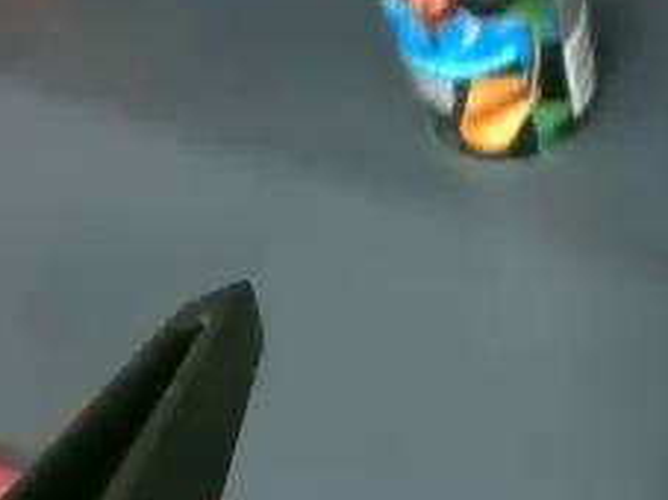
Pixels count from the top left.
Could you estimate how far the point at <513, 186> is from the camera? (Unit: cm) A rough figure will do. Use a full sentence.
The distance between the lens and the point at <513, 186> is 35 cm.

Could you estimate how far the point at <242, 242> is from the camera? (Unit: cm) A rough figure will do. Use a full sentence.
The distance between the lens and the point at <242, 242> is 37 cm.

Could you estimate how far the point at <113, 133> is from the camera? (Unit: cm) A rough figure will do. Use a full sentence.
The distance between the lens and the point at <113, 133> is 42 cm.

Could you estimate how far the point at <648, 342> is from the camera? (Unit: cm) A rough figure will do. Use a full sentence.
The distance between the lens and the point at <648, 342> is 30 cm.

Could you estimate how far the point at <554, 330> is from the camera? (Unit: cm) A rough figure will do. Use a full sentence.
The distance between the lens and the point at <554, 330> is 31 cm.

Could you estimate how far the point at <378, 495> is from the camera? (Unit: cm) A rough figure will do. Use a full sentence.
The distance between the lens and the point at <378, 495> is 30 cm.

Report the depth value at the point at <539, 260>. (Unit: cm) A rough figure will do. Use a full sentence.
The camera depth at the point at <539, 260> is 33 cm.

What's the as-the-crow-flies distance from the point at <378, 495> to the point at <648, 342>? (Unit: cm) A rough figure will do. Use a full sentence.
Measured in 3D, the distance from the point at <378, 495> to the point at <648, 342> is 10 cm.

